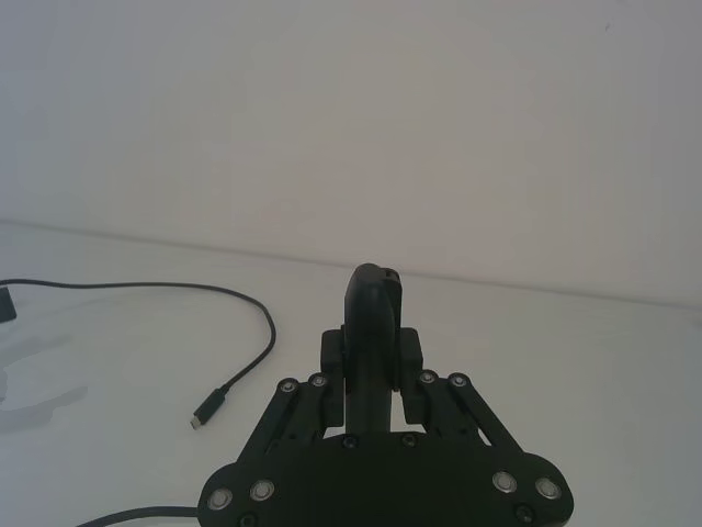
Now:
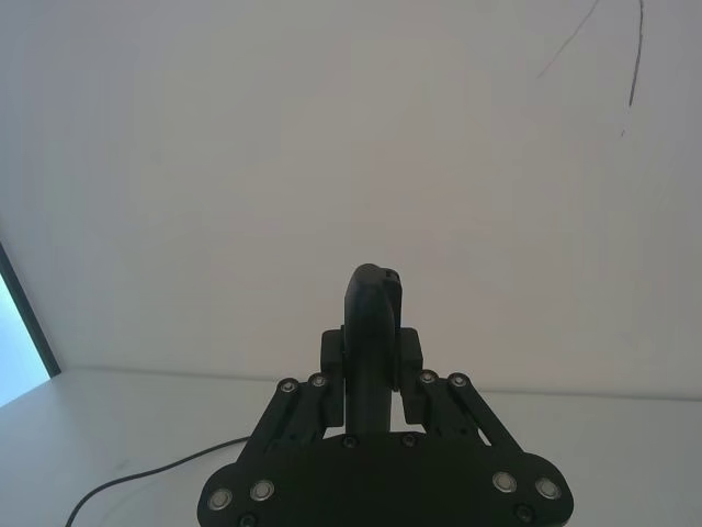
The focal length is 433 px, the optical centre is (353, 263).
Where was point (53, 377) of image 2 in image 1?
out of view
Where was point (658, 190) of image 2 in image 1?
[624, 93]
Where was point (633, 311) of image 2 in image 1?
[571, 210]
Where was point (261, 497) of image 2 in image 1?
on the gripper
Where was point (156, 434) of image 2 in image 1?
[69, 274]
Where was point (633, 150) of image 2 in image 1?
[613, 47]
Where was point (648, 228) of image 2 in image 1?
[605, 131]
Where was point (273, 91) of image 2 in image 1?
out of view
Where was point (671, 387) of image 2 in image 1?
[584, 285]
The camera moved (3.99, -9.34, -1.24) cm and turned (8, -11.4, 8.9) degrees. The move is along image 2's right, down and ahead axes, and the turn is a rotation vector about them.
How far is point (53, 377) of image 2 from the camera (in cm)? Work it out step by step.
Match in image 1: out of view, so can't triangulate
Depth ≈ 77.1 cm
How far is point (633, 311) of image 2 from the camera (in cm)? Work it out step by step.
Match in image 1: (571, 210)
Lens distortion: small
Corrected for the turn = (571, 210) rotated by (-8, 11.4, -8.9) degrees = (680, 224)
Disparity in y = 224 - 311 = -87 px
Pixels from centre = 224 - 263 = -39 px
Depth = (focal length * move down - pixels from centre * move ahead) / disparity = (433 * (-9.34) - (-39) * (-1.24)) / (-87) = (-4044.22 - 48.36) / (-87) = -4092.58 / (-87) = 47.0 cm
